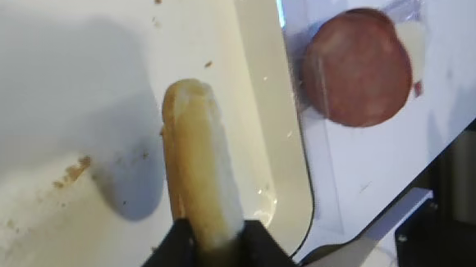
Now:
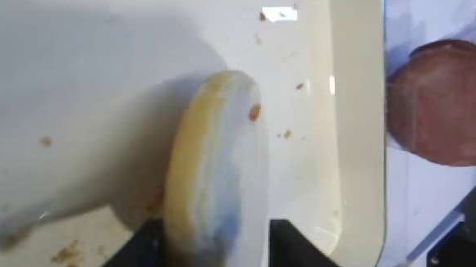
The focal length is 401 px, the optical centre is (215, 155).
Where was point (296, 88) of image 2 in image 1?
[205, 66]
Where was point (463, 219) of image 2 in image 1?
[431, 195]
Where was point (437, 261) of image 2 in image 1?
[405, 238]
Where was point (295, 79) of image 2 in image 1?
[203, 58]
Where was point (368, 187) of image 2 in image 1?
[292, 155]
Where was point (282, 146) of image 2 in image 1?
hidden
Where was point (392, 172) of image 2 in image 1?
[313, 139]
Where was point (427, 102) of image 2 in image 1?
[331, 69]
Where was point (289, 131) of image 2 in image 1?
hidden
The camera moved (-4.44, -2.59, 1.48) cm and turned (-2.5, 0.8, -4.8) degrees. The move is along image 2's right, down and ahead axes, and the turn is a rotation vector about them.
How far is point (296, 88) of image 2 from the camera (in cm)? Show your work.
Match in image 1: (205, 66)
Lens distortion: small
With the camera's turn undone = (205, 66) rotated by (2.5, -0.8, 4.8) degrees = (208, 47)
Parallax in x = 208 - 296 = -88 px
Pixels from centre = 208 - 215 = -7 px
Depth = (focal length * move right - pixels from centre * move ahead) / parallax = (401 * (-4.44) - (-7) * 1.48) / (-88) = (-1780.44 - (-10.36)) / (-88) = -1770.08 / (-88) = 20.1 cm
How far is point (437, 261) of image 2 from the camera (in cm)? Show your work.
Match in image 1: (405, 238)
Lens distortion: small
With the camera's turn undone = (405, 238) rotated by (2.5, -0.8, 4.8) degrees = (390, 235)
Parallax in x = 390 - 437 = -47 px
Pixels from centre = 390 - 215 = 175 px
Depth = (focal length * move right - pixels from centre * move ahead) / parallax = (401 * (-4.44) - 175 * 1.48) / (-47) = (-1780.44 - 259) / (-47) = -2039.44 / (-47) = 43.4 cm
